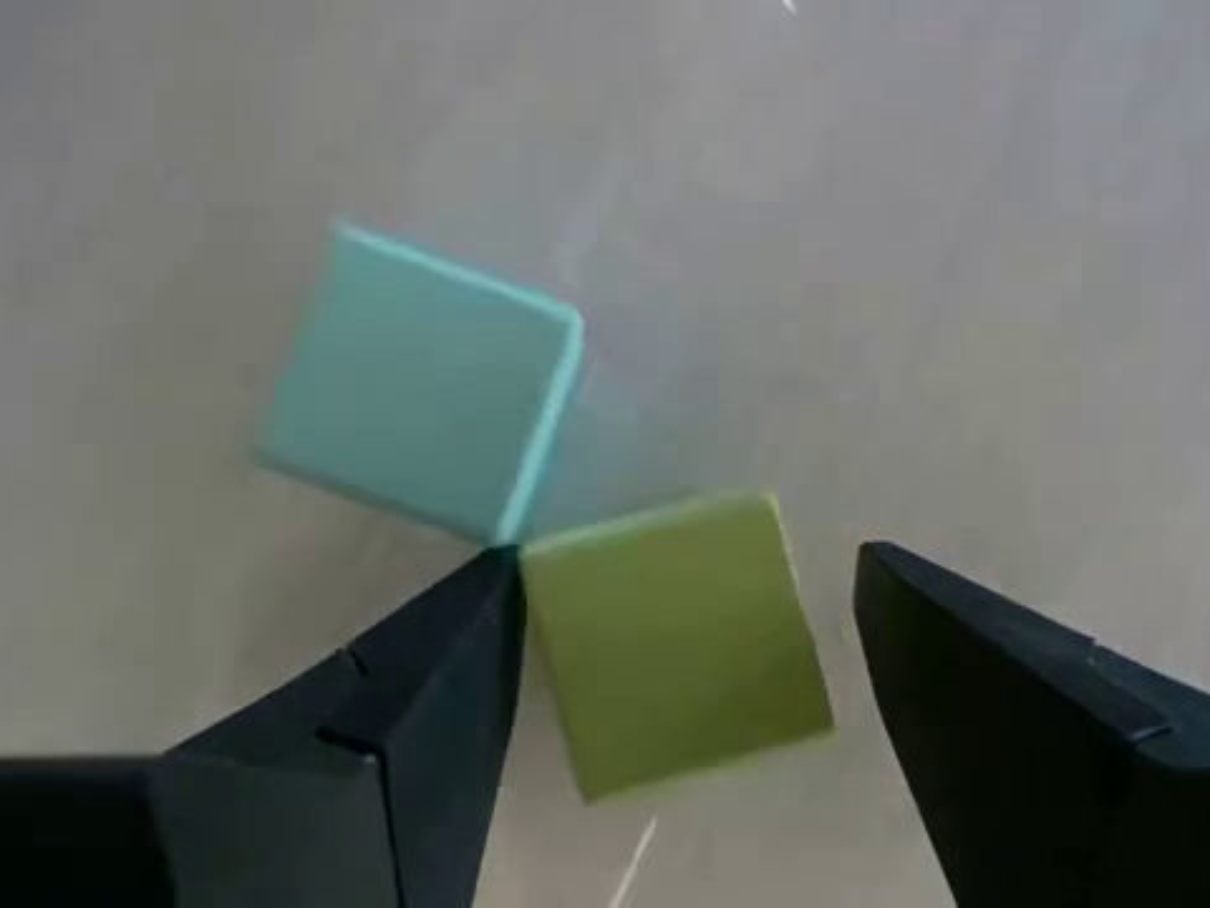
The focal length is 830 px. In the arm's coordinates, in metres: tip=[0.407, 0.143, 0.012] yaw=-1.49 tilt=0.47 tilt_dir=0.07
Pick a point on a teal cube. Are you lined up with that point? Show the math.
Teal cube: at (424, 379)
Where the gripper would land: (712, 585)
Gap right in the picture ~ -0.035 m
Gap up in the picture ~ 0.025 m
Picture right, in the arm's axes = (cos(yaw), sin(yaw)) = (cos(-1.49), sin(-1.49)) = (0.081, -0.997)
Picture up, in the arm's axes = (-sin(yaw), cos(yaw)) = (0.997, 0.081)
Move = gap right * picture right + gap up * picture up = -0.035 * (0.081, -0.997) + 0.025 * (0.997, 0.081) = (0.022, 0.037) m
New position = tip + move = (0.407, 0.143) + (0.022, 0.037) = (0.429, 0.180) m
Length of the move = sqrt(0.022**2 + 0.037**2) = 0.043 m
Lined up (within 0.02 m)? 0.043 >= 0.02, so no
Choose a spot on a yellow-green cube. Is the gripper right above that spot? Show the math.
Yellow-green cube: at (676, 641)
Where the gripper would land: (712, 585)
Gap right in the picture ~ -0.005 m
Gap up in the picture ~ -0.007 m
Picture right, in the arm's axes = (cos(yaw), sin(yaw)) = (cos(-1.49), sin(-1.49)) = (0.081, -0.997)
Picture up, in the arm's axes = (-sin(yaw), cos(yaw)) = (0.997, 0.081)
Move = gap right * picture right + gap up * picture up = -0.005 * (0.081, -0.997) + (-0.007) * (0.997, 0.081) = (-0.007, 0.004) m
New position = tip + move = (0.407, 0.143) + (-0.007, 0.004) = (0.400, 0.147) m
Length of the move = sqrt((-0.007)**2 + 0.004**2) = 0.008 m
Lined up (within 0.02 m)? 0.008 < 0.02, so yes
